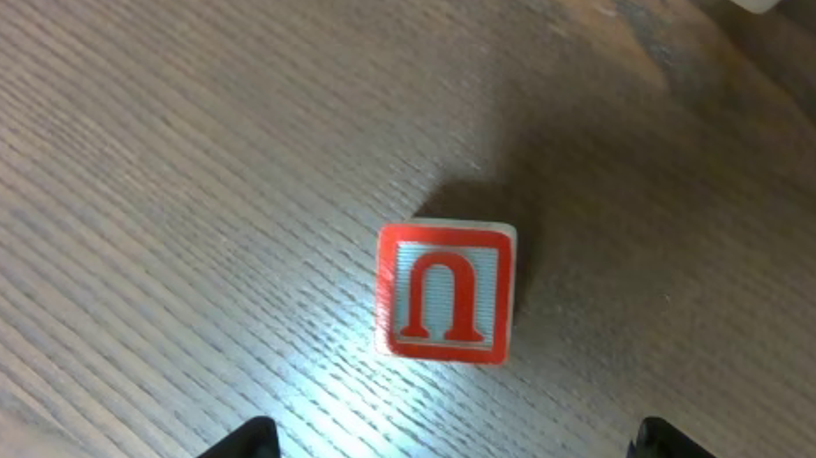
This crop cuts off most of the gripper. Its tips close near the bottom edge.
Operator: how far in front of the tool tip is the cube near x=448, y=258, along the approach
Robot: ~4.2 cm
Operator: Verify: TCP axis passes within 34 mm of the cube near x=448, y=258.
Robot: yes
